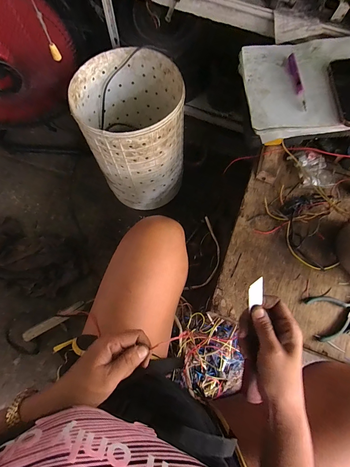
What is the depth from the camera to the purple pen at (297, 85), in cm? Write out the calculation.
Edges: (289, 55), (304, 111)
True span across the line of sight ≈ 11.9 cm
Span in the image = √((304 - 289)² + (111 - 55)²) = 58 px
Focal length ≈ 250 px
Depth = focal length · true span / span in the image = 250 · 11.9 / 58 = 51.3 cm
